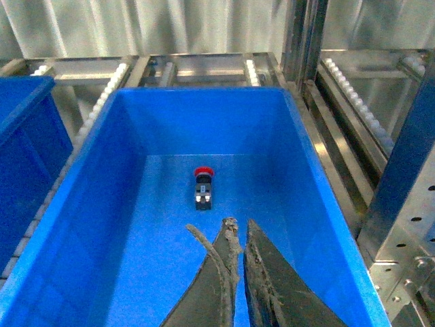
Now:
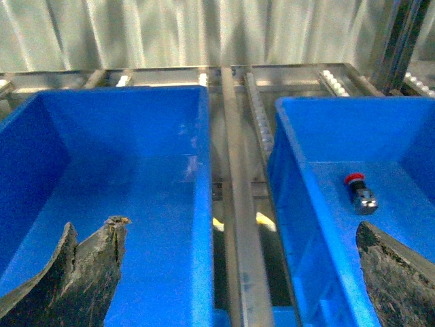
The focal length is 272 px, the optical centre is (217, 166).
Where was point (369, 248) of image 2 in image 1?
on the gripper
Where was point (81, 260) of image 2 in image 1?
on the gripper
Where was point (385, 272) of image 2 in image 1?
on the gripper
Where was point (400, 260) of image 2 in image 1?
on the gripper
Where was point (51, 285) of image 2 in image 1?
on the gripper
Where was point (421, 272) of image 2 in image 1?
on the gripper
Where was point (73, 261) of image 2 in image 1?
on the gripper
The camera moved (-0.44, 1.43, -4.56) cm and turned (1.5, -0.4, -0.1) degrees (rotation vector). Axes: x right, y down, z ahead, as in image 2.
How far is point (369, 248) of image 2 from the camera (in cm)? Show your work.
Same point in image 1: it moves with the camera, so can't triangulate
Depth by eye ≈ 9.1 cm
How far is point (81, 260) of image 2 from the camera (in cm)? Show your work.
Same point in image 1: it moves with the camera, so can't triangulate
Depth by eye ≈ 7.4 cm
